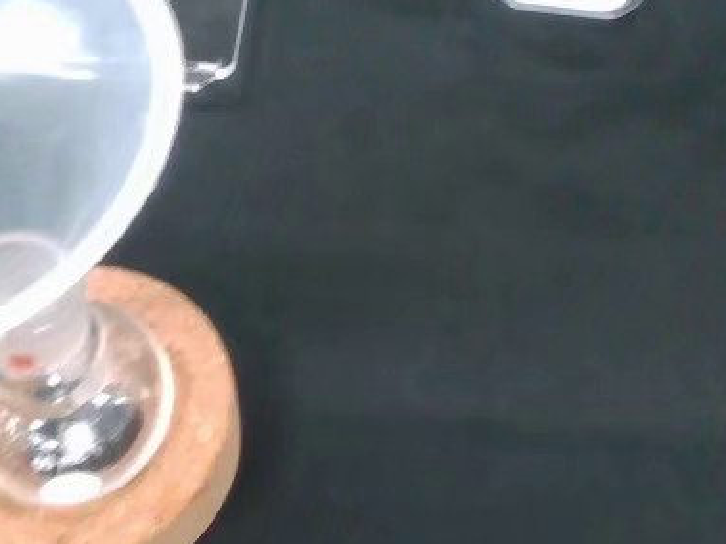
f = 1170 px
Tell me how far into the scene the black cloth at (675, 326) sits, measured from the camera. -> 35 cm
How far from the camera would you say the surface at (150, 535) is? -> 29 cm
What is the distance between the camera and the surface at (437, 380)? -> 34 cm
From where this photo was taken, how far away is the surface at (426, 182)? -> 37 cm
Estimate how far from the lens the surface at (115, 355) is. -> 29 cm
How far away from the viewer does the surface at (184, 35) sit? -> 40 cm
